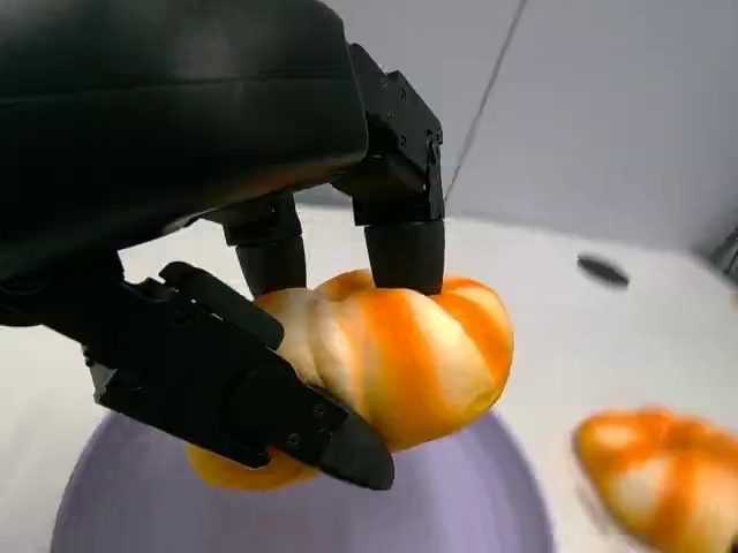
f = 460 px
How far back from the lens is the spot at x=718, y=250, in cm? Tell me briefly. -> From the viewpoint of this photo, the spot at x=718, y=250 is 50.2cm away.
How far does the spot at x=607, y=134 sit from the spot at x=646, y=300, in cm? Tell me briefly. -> The segment joining the spot at x=646, y=300 and the spot at x=607, y=134 has a length of 15.7cm.
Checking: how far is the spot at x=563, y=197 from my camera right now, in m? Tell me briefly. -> From the viewpoint of this photo, the spot at x=563, y=197 is 0.455m away.
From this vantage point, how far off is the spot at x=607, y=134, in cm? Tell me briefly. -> The spot at x=607, y=134 appears at a camera distance of 41.9cm.
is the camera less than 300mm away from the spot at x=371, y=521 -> Yes
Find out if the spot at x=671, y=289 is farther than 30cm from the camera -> Yes
